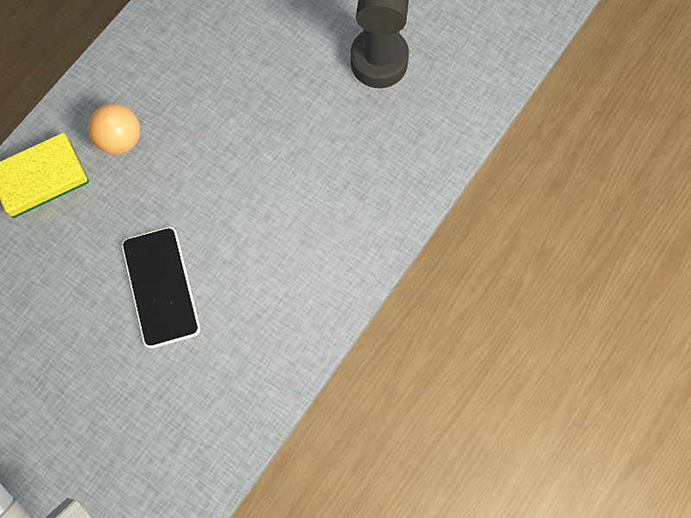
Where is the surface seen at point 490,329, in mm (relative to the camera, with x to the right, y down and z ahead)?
(336, 164, 1919)

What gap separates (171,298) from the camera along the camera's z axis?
1.06 metres

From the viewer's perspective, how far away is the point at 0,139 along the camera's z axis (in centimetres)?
205.7

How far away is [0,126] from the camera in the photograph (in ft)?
6.78

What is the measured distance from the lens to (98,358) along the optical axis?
3.440 feet

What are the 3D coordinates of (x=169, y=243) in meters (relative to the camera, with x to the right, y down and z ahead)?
(-0.230, -0.020, 1.083)

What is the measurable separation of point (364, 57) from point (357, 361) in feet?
3.03

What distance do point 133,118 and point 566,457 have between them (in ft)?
4.08

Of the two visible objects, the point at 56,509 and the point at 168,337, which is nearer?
the point at 56,509

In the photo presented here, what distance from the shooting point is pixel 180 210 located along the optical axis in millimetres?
1104

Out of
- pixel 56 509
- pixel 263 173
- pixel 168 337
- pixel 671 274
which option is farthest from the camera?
pixel 671 274

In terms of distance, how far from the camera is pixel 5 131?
6.769ft

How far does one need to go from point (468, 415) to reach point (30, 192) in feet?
3.71

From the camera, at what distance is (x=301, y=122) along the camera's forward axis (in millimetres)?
1140

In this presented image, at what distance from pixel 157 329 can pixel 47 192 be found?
237mm

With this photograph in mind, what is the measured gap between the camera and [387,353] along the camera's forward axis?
1.90m

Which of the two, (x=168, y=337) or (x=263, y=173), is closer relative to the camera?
(x=168, y=337)
